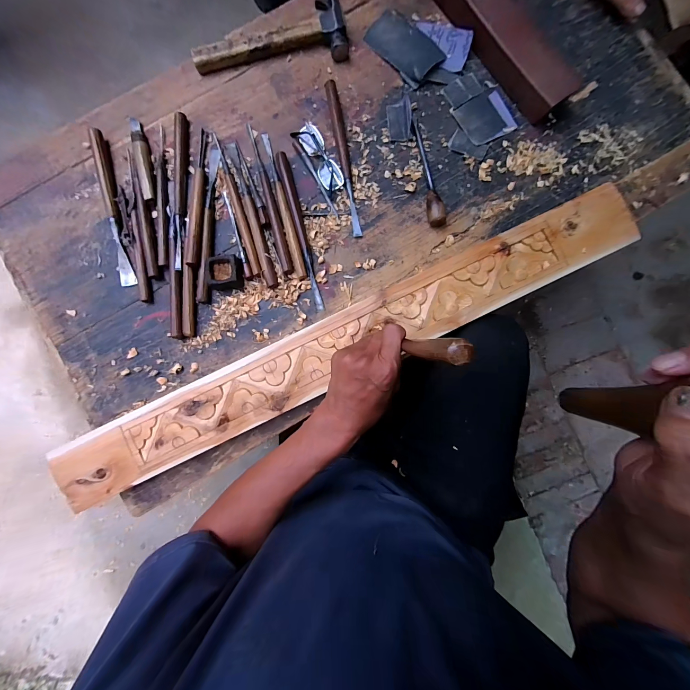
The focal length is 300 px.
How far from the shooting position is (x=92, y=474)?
44.0cm

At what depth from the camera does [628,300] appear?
0.903 m

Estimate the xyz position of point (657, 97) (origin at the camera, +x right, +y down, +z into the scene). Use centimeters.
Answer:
(50.5, -40.0, 48.6)

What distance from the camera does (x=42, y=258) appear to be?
49.4cm

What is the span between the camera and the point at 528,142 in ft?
1.597

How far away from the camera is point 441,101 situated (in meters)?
0.494

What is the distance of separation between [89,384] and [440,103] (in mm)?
728

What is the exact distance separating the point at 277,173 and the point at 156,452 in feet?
1.533

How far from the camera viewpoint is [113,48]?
1.036 m

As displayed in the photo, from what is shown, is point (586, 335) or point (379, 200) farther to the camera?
point (586, 335)

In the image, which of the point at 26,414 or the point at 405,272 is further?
the point at 26,414

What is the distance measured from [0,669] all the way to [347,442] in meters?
1.428

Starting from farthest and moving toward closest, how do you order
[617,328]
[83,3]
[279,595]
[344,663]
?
[83,3], [617,328], [279,595], [344,663]

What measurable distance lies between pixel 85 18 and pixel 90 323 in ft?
4.238

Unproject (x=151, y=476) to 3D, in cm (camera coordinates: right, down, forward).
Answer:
(-28.6, 19.4, 44.4)

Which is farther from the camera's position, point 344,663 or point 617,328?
point 617,328

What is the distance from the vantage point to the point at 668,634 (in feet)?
0.873

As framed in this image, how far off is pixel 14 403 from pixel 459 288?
1376mm

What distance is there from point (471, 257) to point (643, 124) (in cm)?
37.2

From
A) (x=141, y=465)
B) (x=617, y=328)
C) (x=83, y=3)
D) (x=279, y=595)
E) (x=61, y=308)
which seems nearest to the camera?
(x=279, y=595)

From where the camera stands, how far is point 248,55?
487 mm

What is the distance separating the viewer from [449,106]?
49.2 centimetres

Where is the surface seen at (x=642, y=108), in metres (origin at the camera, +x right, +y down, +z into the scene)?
(0.480, -0.381, 0.486)
